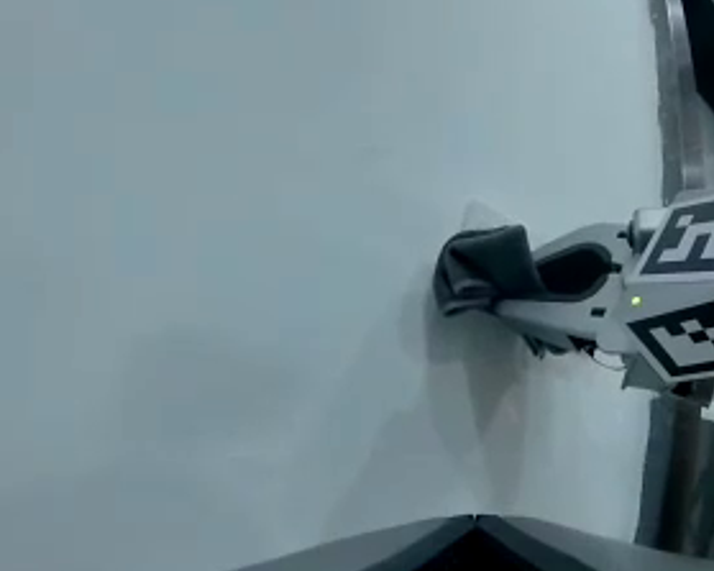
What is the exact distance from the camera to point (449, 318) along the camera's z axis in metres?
0.310

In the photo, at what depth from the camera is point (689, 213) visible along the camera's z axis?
0.484 feet

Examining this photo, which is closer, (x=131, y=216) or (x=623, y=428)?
(x=131, y=216)

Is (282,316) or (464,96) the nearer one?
(282,316)

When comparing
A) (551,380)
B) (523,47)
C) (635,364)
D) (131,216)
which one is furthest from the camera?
(523,47)

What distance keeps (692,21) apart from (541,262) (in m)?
1.385

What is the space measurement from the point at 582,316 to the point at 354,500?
0.206m

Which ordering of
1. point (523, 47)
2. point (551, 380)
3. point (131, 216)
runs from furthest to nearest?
point (523, 47) > point (551, 380) > point (131, 216)

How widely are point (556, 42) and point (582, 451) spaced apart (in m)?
0.517

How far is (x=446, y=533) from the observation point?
0.088 m

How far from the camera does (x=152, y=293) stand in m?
0.254

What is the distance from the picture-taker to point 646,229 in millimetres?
174

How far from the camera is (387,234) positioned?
1.008 feet

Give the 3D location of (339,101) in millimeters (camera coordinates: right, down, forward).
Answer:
(-20, -152, 314)

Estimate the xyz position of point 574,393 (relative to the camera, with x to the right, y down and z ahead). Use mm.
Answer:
(212, 109, 334)

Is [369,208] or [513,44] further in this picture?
[513,44]

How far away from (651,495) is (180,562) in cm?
45.9

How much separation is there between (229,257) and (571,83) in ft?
1.483

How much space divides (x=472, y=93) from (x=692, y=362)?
32.6 centimetres

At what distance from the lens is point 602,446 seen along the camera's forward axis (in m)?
0.331

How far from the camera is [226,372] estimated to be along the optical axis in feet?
0.848

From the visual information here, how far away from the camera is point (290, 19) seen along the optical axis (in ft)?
1.022

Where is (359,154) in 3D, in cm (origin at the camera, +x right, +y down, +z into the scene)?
(-0.1, -10.5, 31.2)
